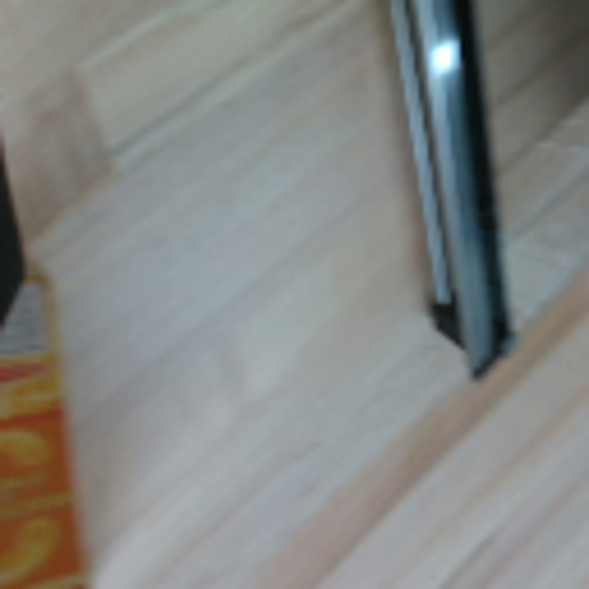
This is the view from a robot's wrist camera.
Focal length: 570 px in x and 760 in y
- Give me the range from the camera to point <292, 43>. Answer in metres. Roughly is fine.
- 0.25 metres.
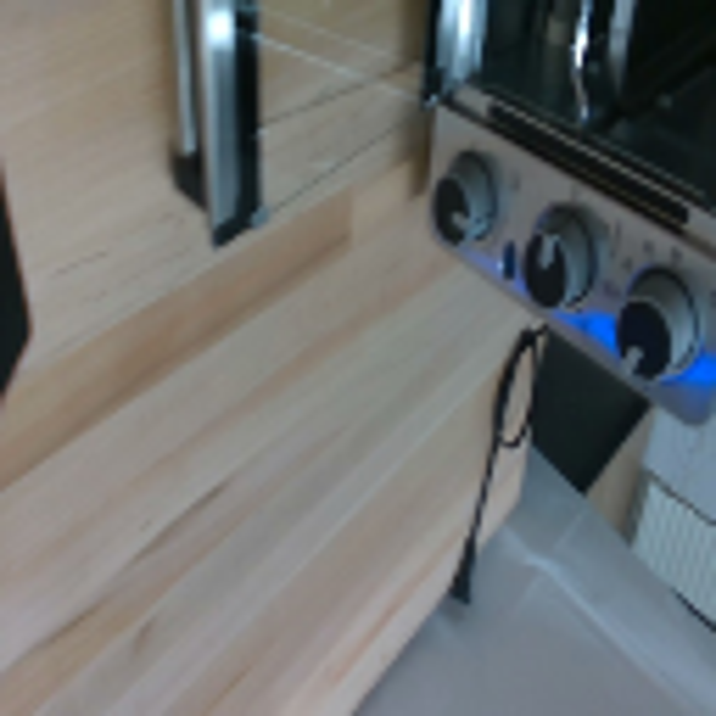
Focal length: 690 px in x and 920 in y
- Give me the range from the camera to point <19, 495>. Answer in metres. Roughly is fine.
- 0.31 metres.
